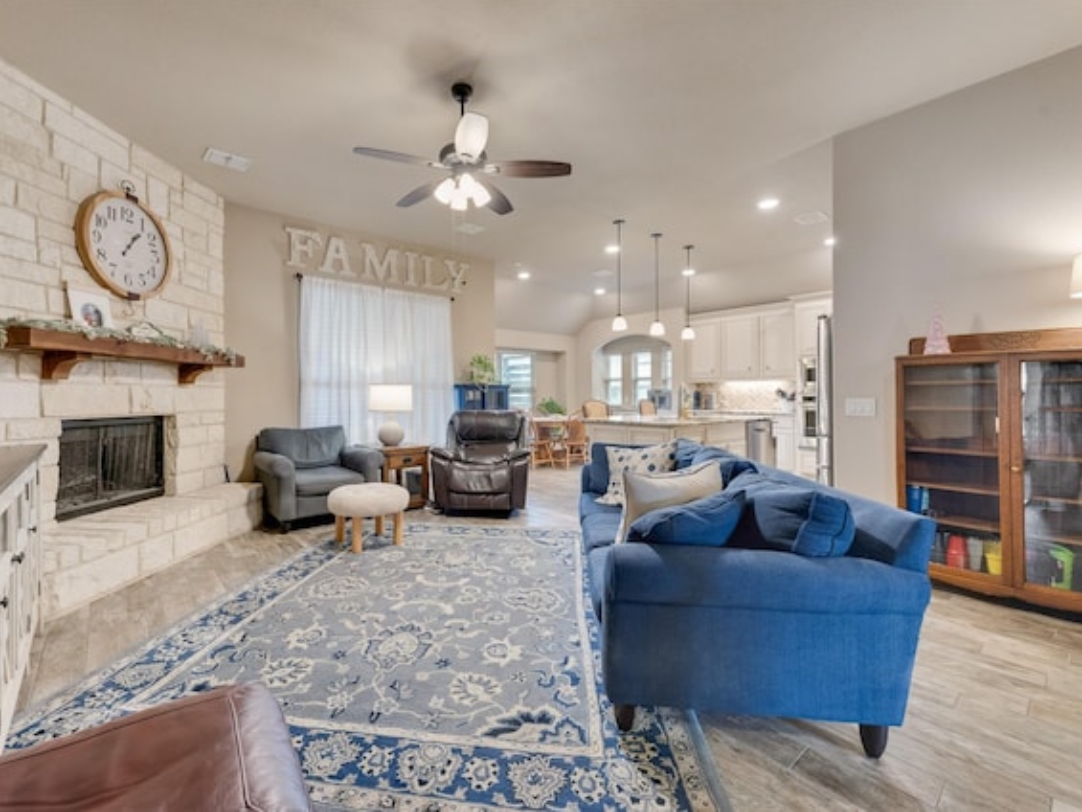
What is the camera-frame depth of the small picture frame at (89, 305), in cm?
314.1
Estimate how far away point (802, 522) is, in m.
1.613
